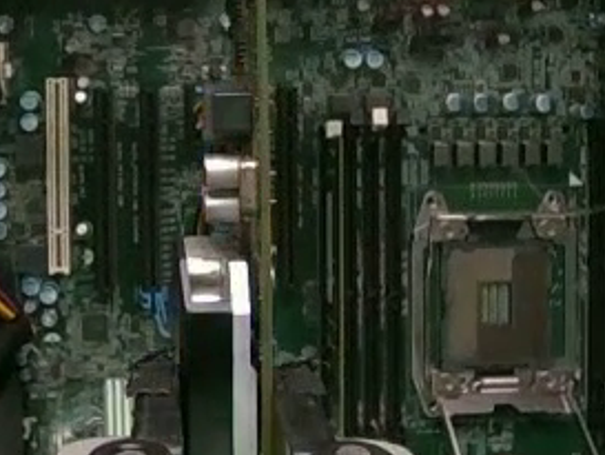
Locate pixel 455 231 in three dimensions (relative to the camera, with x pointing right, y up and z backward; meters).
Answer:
(0.068, -0.001, -0.411)

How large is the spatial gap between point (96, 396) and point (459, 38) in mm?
229

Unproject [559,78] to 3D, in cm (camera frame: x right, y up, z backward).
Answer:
(11.6, 6.8, -41.3)

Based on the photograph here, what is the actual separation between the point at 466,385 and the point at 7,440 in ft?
0.668

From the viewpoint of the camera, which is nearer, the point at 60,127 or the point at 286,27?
the point at 60,127

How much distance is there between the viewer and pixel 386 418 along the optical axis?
1.361ft

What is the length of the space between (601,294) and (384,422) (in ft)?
0.380

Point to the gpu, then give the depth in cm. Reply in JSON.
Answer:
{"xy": [218, 360], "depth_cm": 13.4}

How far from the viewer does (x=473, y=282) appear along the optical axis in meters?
0.416

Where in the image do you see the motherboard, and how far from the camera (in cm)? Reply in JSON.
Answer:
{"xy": [131, 136], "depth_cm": 38.1}

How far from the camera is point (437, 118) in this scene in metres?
0.405

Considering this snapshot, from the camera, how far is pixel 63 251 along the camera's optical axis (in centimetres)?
37.0

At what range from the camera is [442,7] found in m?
0.391

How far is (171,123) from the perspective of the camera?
38.4 cm

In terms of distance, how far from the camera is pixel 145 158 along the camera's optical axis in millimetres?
384

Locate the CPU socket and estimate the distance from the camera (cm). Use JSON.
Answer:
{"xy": [493, 302], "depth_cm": 41.9}

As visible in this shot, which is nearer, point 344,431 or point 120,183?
point 120,183

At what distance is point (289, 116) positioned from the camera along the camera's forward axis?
15.37 inches

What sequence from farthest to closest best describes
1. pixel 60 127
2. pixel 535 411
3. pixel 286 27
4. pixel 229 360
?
pixel 535 411, pixel 286 27, pixel 60 127, pixel 229 360

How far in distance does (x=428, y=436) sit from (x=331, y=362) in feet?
0.190
